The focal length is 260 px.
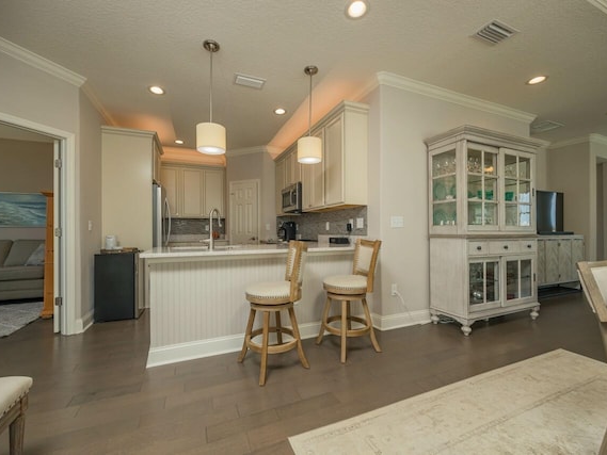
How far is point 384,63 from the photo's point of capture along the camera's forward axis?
272cm

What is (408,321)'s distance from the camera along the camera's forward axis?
3006mm

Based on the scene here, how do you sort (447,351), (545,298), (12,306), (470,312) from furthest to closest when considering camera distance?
1. (545,298)
2. (12,306)
3. (470,312)
4. (447,351)

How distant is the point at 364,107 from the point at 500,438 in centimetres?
304

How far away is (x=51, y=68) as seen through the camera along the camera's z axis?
2483 mm

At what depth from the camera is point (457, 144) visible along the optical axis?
2.86 meters

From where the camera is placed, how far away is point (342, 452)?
1255 mm

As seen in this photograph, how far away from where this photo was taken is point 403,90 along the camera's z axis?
3064mm

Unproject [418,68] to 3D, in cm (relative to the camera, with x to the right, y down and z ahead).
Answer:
(123, -171, 283)

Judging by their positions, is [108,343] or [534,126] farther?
[534,126]

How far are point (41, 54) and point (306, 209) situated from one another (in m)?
3.28

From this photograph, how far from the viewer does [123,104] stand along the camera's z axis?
10.8 ft

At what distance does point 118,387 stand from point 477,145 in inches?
153

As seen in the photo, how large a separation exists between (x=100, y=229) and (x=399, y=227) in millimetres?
3895

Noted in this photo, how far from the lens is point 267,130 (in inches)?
167

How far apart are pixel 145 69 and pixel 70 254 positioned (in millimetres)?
2104

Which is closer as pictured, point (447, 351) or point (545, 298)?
point (447, 351)

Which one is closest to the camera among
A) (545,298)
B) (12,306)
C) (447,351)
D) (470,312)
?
(447,351)

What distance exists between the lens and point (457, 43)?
246 centimetres

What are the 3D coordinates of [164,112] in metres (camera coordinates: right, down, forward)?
(-1.97, -1.63, 3.57)

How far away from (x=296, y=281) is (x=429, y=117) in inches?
106

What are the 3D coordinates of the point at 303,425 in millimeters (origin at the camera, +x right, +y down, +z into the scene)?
(-5, 1097, 1429)

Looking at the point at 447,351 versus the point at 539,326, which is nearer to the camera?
the point at 447,351
